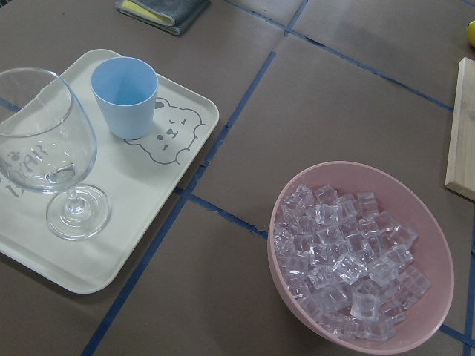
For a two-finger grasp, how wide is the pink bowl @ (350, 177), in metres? roughly 0.197 metres
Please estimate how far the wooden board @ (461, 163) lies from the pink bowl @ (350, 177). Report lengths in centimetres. roughly 25.6 centimetres
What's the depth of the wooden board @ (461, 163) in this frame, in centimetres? roughly 54.8 centimetres
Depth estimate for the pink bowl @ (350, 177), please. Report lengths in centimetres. roughly 41.7 centimetres
